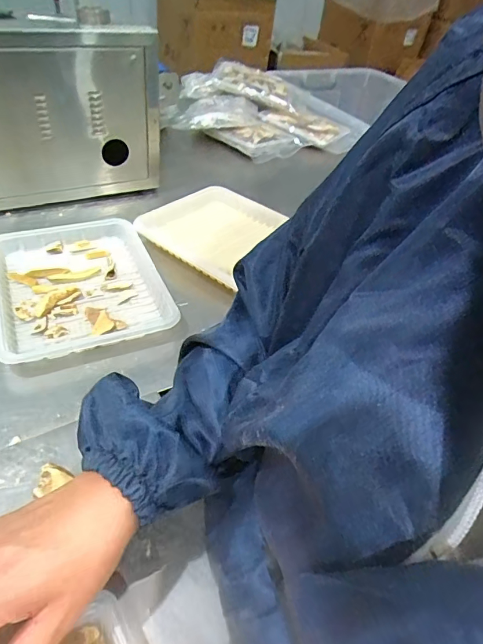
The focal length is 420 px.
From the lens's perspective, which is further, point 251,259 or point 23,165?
point 23,165

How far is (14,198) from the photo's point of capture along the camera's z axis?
0.68 metres

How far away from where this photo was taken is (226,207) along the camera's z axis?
748 mm

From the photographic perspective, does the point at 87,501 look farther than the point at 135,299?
No

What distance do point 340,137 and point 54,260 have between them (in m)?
0.79

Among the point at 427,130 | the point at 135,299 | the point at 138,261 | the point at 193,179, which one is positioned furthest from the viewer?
the point at 193,179

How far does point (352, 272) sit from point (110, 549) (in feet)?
0.71

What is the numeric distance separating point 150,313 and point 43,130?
345 millimetres

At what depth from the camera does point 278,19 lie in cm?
228.8

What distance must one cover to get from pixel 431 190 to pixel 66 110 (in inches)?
24.29

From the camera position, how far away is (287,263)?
32.1 centimetres

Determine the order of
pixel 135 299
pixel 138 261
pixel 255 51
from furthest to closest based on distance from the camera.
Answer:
pixel 255 51
pixel 138 261
pixel 135 299

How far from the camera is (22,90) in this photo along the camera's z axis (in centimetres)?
58.0

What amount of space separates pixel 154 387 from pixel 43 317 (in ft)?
0.56

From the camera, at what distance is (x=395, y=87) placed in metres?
1.86

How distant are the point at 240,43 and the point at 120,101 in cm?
173.8

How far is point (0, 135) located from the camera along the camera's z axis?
60.6 centimetres

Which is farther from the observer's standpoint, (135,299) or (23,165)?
(23,165)

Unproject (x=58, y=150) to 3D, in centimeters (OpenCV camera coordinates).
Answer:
(-29.6, -27.7, 66.5)

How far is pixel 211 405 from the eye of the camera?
319mm

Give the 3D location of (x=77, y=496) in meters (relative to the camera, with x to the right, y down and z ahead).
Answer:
(-0.103, 0.110, 0.269)

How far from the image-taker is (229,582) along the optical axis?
0.28 m

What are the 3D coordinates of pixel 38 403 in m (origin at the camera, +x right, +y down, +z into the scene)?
(-0.212, 0.085, 0.440)
